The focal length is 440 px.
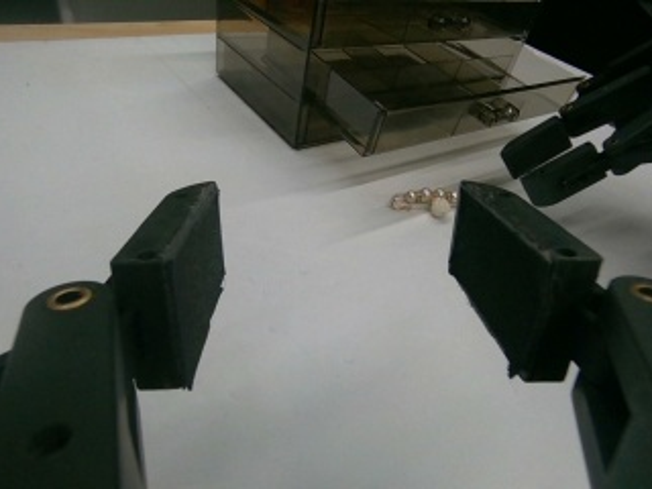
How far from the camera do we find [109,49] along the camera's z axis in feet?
1.278

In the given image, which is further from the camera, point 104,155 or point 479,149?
point 479,149

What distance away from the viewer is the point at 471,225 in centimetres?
10.2

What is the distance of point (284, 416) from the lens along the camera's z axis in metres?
0.170

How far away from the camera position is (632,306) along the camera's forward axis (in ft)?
0.226

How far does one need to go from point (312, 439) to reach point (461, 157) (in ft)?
0.869

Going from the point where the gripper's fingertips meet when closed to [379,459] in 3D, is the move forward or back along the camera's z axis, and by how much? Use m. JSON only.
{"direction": "forward", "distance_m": 0.058}

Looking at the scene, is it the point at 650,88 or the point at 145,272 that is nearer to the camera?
the point at 145,272

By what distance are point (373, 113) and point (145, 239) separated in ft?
0.636

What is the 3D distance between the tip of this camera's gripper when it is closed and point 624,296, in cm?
6.0

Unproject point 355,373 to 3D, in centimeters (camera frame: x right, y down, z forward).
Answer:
(1.3, 5.6, 19.1)

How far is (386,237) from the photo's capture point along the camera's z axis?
10.39 inches

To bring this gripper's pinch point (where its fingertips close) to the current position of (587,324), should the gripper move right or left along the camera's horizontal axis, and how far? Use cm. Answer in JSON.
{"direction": "right", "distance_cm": 4.2}

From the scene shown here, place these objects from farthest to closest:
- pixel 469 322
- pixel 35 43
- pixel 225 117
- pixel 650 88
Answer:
pixel 35 43 → pixel 225 117 → pixel 650 88 → pixel 469 322

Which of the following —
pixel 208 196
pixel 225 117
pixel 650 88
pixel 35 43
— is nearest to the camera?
pixel 208 196

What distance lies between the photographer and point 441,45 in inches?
13.36

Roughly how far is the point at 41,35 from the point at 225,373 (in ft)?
1.231

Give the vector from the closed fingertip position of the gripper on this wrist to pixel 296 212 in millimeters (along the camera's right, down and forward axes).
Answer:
(-20, -14, 158)

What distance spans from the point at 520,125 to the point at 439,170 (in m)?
0.149

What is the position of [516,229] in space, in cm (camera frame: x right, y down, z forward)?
(3.7, -0.3, 8.7)

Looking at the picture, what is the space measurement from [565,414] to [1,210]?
0.288 m

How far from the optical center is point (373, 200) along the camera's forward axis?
290mm

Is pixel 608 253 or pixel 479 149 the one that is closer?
pixel 608 253

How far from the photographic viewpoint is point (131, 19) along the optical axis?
436 millimetres

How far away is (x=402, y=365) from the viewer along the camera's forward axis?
0.199 metres

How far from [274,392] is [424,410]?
6.3 cm

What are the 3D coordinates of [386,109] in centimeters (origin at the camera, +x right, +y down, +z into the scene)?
(3.3, -7.6, 24.8)
